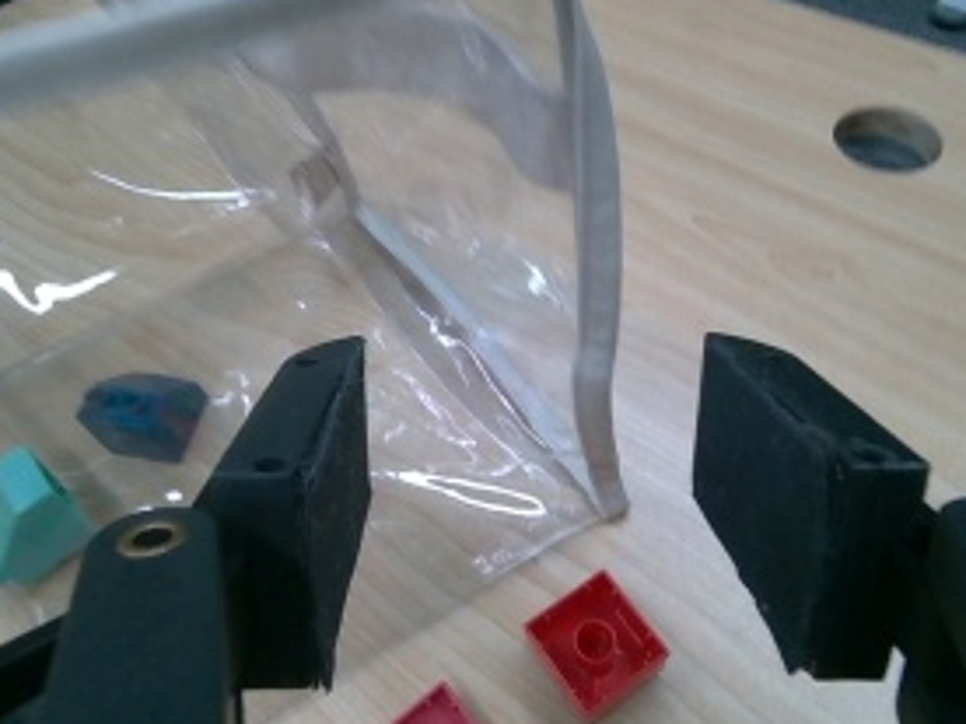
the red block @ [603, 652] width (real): 3.0 cm
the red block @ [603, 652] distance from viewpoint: 22.9 cm
